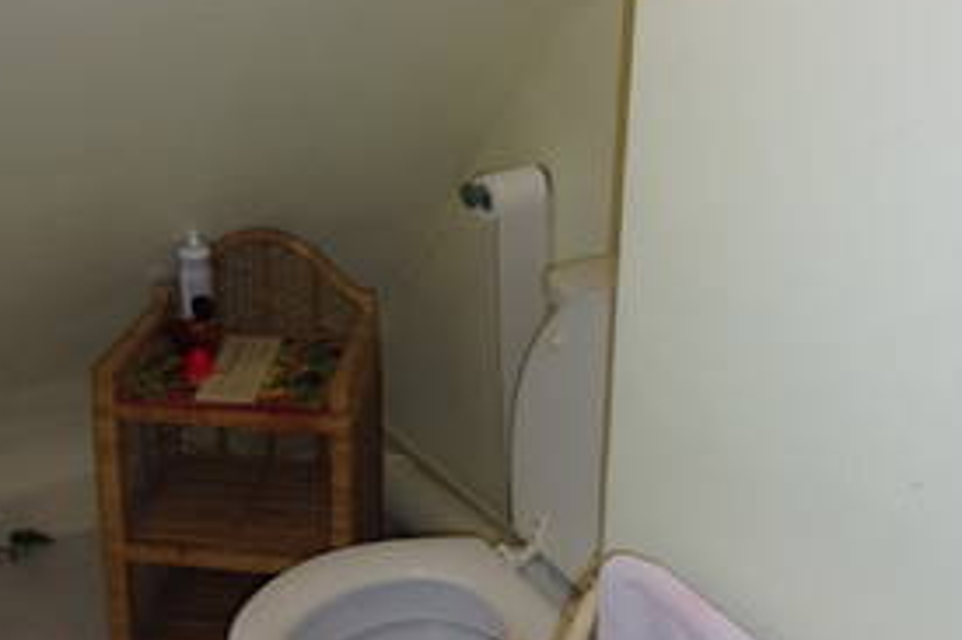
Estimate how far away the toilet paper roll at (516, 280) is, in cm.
202.0
